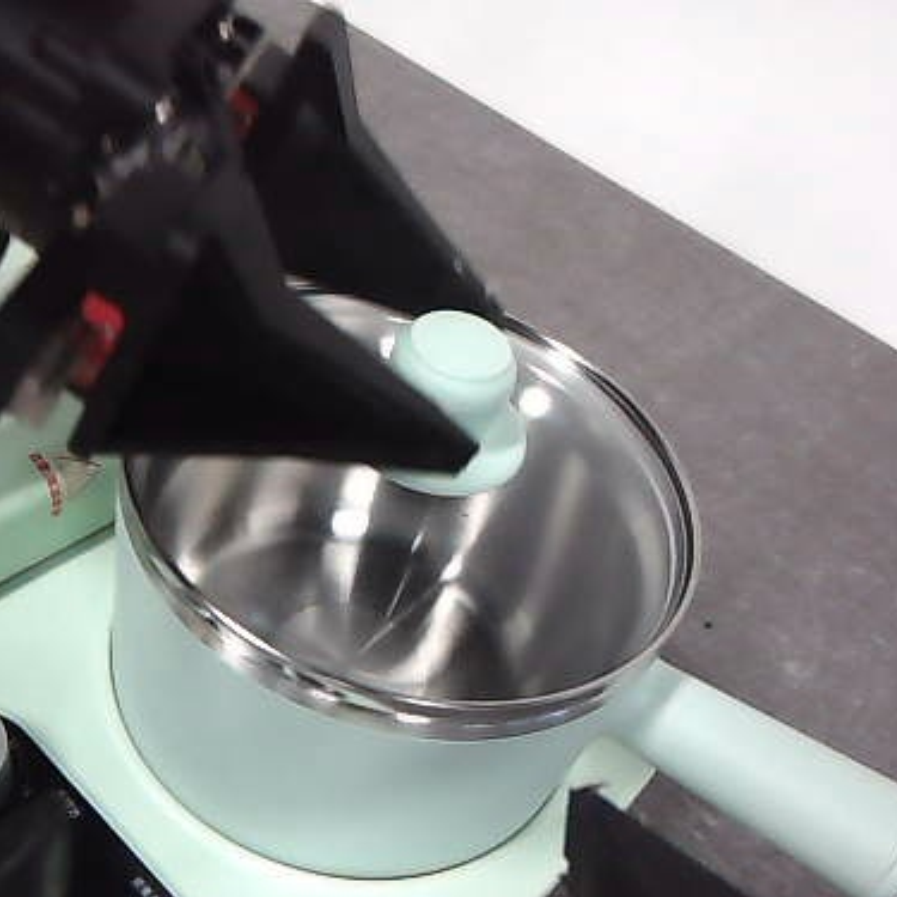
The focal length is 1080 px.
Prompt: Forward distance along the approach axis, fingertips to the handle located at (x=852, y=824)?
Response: Close to 0.130 metres.

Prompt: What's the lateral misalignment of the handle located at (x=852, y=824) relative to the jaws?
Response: My estimate is 0.136 metres right.

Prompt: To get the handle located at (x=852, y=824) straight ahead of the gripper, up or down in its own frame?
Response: Move down.

